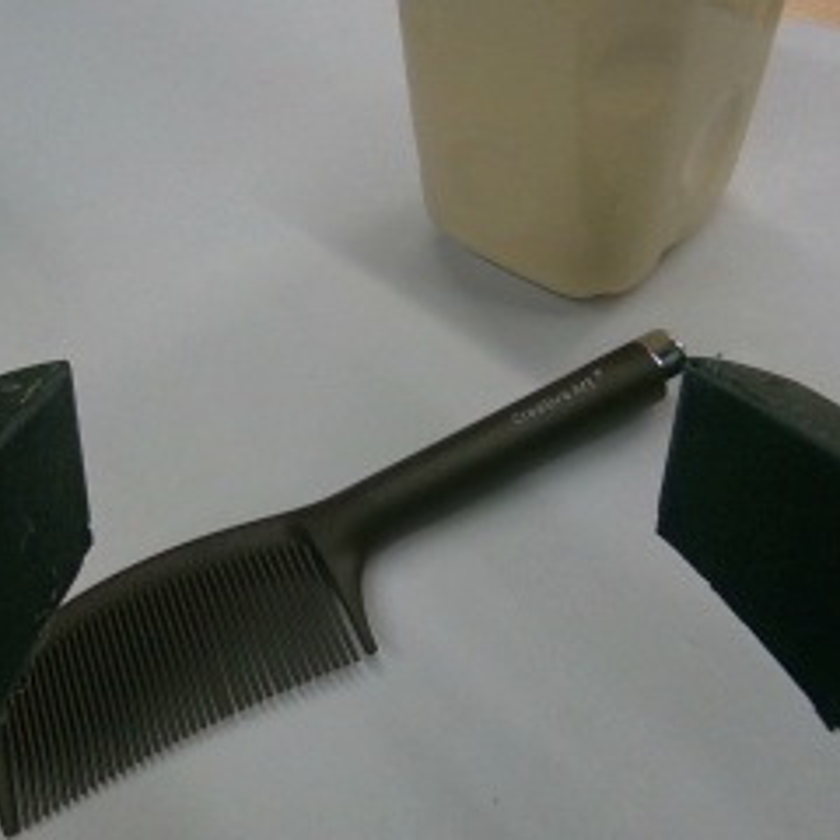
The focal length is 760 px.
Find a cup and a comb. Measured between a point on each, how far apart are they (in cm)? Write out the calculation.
Cup: at (582, 96), depth ≈ 18.4 cm
Comb: at (225, 621), depth ≈ 20.1 cm
Gap in the image plane ≈ 15.9 cm
Depth gap = 20.1 - 18.4 = 1.7 cm
Distance = √(gap in the image plane² + depth gap²) = √(15.9² + 1.7²) = 16.0 cm
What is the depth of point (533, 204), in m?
0.221
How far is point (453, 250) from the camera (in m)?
0.274
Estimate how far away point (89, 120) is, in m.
0.374
